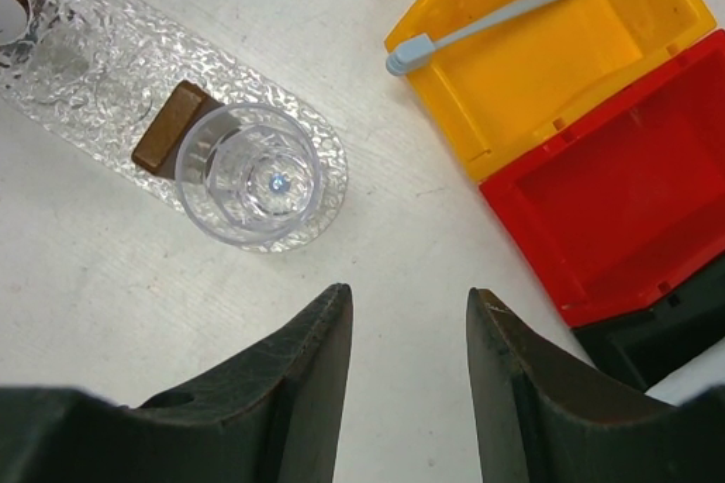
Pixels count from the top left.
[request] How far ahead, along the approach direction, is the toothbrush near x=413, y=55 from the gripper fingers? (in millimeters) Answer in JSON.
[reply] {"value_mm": 228}
